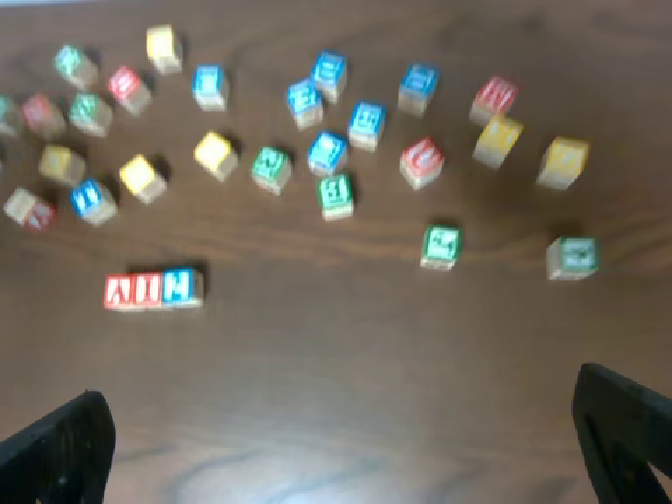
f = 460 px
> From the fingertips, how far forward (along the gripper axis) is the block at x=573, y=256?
Roughly 28.6 cm.
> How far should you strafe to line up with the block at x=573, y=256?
Right 21.3 cm.
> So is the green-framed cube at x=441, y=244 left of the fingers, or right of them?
Right.
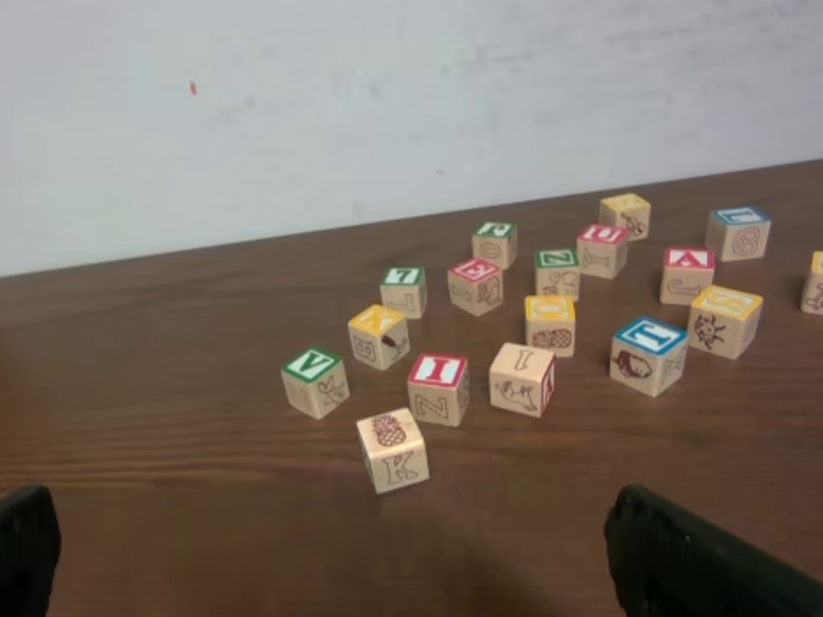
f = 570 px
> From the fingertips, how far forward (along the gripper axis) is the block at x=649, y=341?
Roughly 21.5 cm.
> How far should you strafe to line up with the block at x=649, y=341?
Right 18.4 cm.
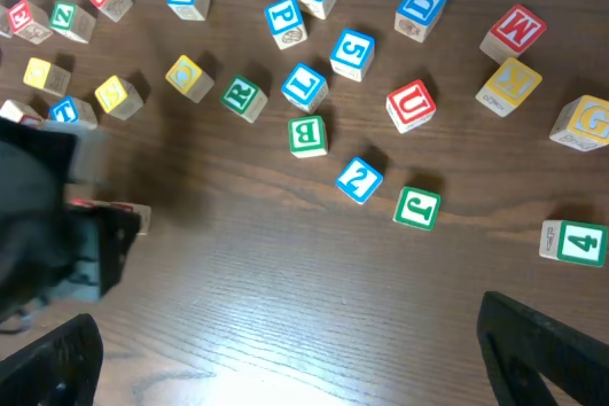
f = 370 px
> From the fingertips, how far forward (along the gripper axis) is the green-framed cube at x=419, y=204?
Roughly 20.0 cm.
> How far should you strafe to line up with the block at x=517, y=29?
Right 18.8 cm.
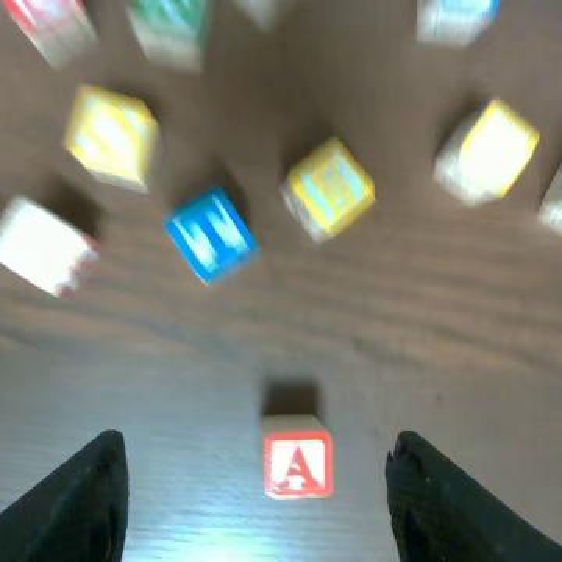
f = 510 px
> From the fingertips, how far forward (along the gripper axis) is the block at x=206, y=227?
Roughly 14.4 cm.
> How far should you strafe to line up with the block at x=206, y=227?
Left 2.0 cm.
